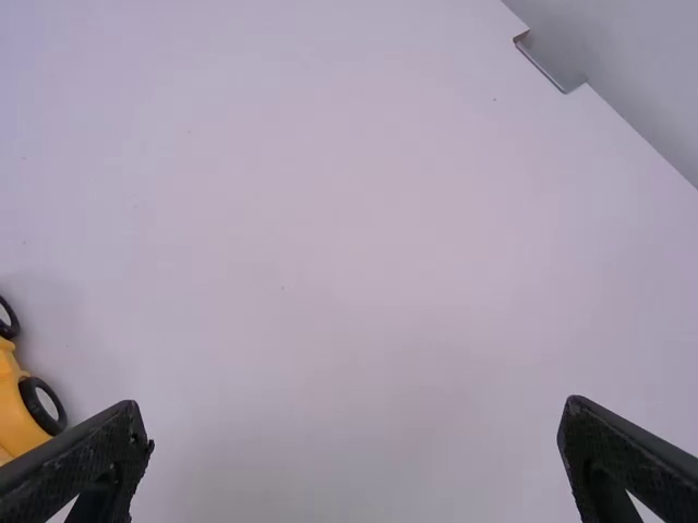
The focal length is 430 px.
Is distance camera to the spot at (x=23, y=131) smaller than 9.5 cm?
No.

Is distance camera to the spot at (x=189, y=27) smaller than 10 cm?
No.

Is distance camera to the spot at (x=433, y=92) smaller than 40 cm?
Yes.

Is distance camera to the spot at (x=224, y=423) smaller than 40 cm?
Yes.

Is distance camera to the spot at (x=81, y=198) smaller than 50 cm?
Yes.

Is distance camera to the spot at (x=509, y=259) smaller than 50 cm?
Yes.

